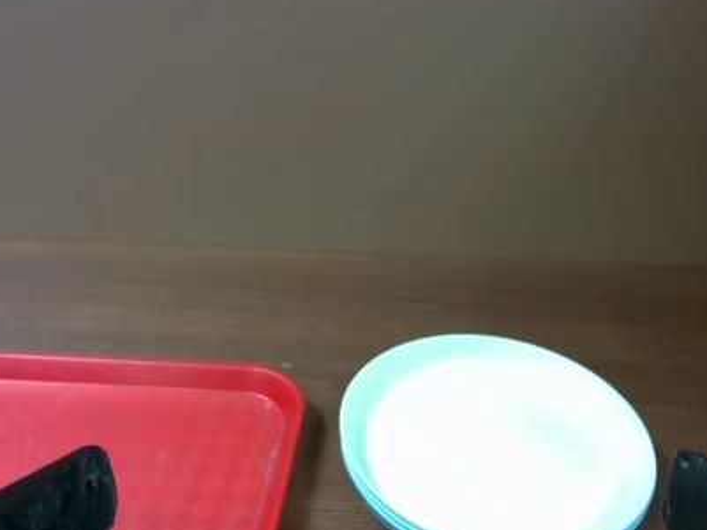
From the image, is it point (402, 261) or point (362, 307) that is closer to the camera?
point (362, 307)

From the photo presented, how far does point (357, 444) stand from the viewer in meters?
0.34

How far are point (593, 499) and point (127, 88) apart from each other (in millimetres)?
533

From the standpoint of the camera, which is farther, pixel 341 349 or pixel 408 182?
pixel 408 182

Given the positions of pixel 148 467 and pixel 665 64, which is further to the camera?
pixel 665 64

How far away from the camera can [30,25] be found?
21.66 inches

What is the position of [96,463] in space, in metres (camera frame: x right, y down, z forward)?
(-0.040, 0.031, 0.092)

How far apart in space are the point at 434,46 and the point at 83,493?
20.21 inches

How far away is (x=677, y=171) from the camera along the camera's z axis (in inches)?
22.06

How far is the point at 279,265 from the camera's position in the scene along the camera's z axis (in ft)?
1.97

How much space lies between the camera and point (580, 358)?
17.65 inches

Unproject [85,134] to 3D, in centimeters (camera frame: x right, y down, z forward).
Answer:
(-26.9, -13.2, 59.4)

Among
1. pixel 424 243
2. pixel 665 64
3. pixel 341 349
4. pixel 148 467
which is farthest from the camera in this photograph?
pixel 424 243

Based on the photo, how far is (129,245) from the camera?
0.64m

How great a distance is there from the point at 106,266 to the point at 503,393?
41.6 cm

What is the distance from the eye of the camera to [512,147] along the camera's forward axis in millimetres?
564

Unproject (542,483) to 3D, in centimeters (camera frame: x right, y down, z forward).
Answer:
(11.0, 12.7, 32.6)

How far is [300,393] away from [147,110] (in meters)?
0.35

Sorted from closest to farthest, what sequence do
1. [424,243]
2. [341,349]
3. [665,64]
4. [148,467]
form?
[148,467]
[341,349]
[665,64]
[424,243]

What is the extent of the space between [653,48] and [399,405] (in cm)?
40.9

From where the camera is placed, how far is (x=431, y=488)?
321 mm

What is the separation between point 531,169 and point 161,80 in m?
0.38

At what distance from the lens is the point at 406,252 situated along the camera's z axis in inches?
24.59
